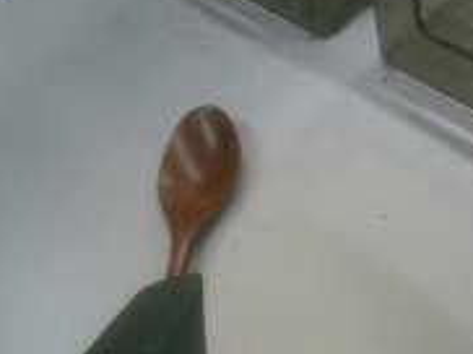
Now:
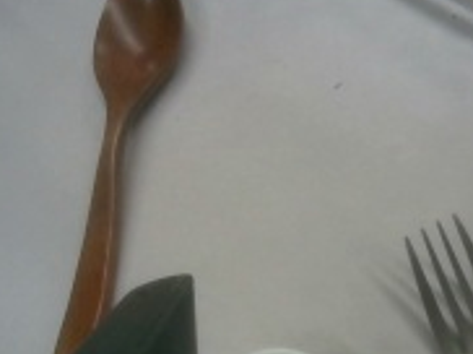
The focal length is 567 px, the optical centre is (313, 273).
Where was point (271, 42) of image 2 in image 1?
[321, 175]
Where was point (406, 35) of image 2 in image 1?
[445, 171]
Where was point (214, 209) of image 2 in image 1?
[271, 332]
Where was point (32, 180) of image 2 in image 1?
[99, 299]
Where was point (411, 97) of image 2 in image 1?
[453, 230]
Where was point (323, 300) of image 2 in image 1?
out of view
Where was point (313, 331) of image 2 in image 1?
out of view
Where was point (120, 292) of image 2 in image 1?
out of view
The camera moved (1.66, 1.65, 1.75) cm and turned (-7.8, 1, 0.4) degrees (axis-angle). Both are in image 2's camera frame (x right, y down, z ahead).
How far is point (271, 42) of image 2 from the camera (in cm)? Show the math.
Same point in image 1: (321, 175)
Lens distortion: small
Without the rotation = (321, 175) rotated by (7.8, -1, -0.4) degrees = (310, 93)
Disparity in y = 93 − 42 = 51 px
Pixels from centre = 93 − 273 = -180 px
Depth = (focal length × move down − pixels from centre × move ahead) / disparity = (567 × 1.65 − (-180) × 1.75) / 51 = (935.55 − (-315)) / 51 = 1250.55 / 51 = 24.5 cm
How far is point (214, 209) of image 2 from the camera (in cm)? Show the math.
Same point in image 1: (271, 332)
Lens distortion: small
Without the rotation = (271, 332) rotated by (7.8, -1, -0.4) degrees = (261, 255)
Disparity in x = 261 − 214 = 47 px
Pixels from centre = 261 − 313 = -52 px
Depth = (focal length × move right − pixels from centre × move ahead) / disparity = (567 × 1.66 − (-52) × 1.75) / 47 = (941.22 − (-91)) / 47 = 1032.22 / 47 = 22.0 cm
